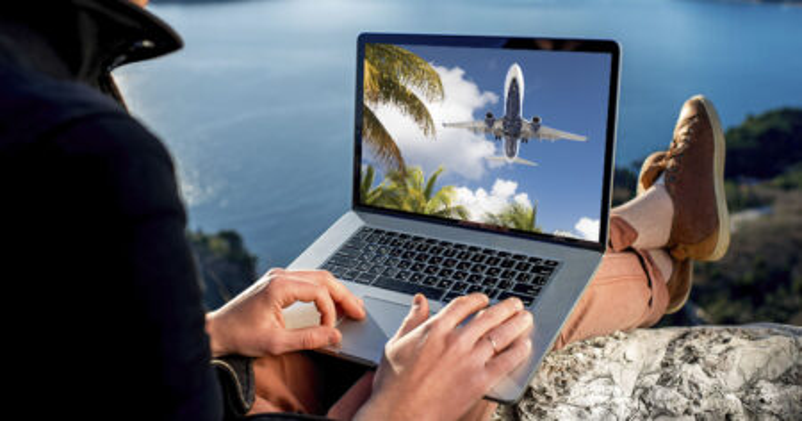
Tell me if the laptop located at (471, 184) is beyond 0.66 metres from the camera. yes
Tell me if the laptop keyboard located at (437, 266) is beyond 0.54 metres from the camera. yes
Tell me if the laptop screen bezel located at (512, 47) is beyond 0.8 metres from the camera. yes
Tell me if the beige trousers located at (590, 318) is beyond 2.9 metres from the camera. no
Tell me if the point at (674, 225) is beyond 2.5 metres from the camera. no
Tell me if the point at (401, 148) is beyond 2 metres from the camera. no
